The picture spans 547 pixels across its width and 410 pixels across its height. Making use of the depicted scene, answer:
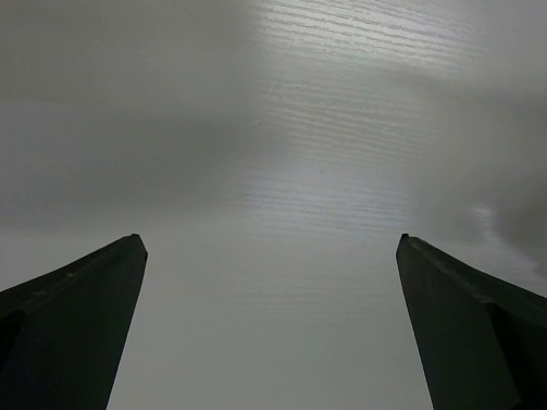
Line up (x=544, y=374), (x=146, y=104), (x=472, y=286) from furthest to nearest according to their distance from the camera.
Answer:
(x=146, y=104)
(x=472, y=286)
(x=544, y=374)

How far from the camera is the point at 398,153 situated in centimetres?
23.0

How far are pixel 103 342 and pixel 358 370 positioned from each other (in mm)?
235

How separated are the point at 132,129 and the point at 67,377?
0.400 ft

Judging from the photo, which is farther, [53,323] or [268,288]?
[268,288]

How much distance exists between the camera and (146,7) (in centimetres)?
17.3

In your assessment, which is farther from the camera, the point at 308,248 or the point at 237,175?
the point at 308,248

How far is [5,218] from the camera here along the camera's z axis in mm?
204

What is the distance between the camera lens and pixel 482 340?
0.09 m

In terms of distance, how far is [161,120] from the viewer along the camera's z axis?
0.20 meters

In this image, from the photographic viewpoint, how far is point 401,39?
199 mm

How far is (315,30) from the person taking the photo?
190 millimetres

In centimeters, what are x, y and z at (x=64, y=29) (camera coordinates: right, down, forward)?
(-8.4, -7.1, 17.1)

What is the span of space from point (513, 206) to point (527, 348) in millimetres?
226

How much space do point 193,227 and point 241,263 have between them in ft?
0.12

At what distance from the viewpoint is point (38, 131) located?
0.19m

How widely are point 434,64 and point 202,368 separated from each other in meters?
0.23

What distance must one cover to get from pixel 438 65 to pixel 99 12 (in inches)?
6.24

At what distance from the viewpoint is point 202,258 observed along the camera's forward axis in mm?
237

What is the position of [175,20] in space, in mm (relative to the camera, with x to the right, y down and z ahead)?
(-41, -78, 177)

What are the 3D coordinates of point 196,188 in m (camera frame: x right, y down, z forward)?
(-0.039, -0.008, 0.216)

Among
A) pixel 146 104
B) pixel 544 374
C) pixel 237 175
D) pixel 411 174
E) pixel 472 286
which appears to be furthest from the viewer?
pixel 411 174

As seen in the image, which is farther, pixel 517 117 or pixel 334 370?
pixel 334 370
